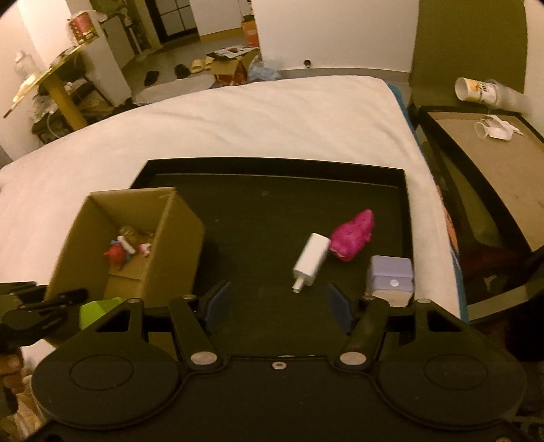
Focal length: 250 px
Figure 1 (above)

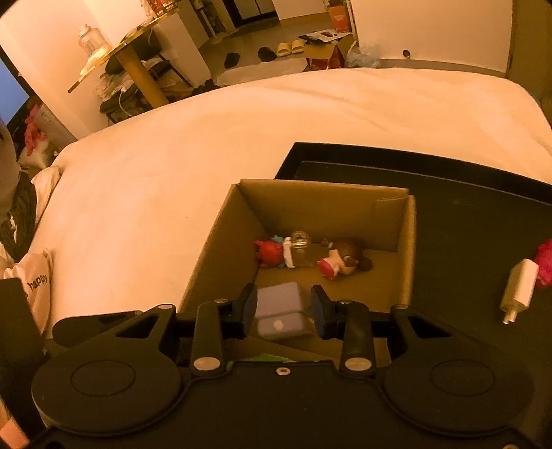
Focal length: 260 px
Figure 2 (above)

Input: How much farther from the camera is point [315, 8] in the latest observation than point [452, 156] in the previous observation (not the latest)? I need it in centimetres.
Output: 141.0
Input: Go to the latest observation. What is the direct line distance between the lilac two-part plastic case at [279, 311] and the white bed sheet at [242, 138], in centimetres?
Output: 33.1
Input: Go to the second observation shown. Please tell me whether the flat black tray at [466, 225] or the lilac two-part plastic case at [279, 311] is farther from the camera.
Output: flat black tray
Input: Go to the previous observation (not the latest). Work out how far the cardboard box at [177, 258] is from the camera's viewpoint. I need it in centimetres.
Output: 24.3
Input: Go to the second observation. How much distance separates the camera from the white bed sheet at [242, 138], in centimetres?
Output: 44.0
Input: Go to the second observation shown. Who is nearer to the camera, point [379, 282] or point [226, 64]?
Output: point [379, 282]
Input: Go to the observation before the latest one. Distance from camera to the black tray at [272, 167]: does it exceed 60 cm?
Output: no
